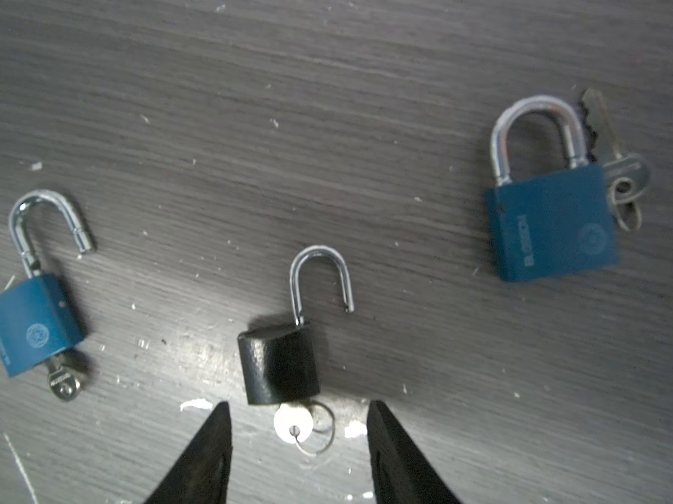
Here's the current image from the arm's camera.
<question>If this picture were projected onto a translucent screen, which side would the silver key @ [626, 169] be on for someone watching from behind it: left or right?</question>
<answer>left</answer>
<question>With pixel x increasing to the right, is the blue padlock @ [551, 221]'s x-coordinate minus the image centre's x negative or positive?</question>
<answer>positive</answer>
<question>After an up-down flip of the picture, where would the silver key @ [626, 169] sit relative to the dark padlock @ [276, 350]: left or right?</question>
<answer>right</answer>
<question>Hauling the blue padlock @ [551, 221] over to the dark padlock @ [276, 350], which side of the blue padlock @ [551, 221] is the trailing side, right or left?</question>
<answer>right</answer>
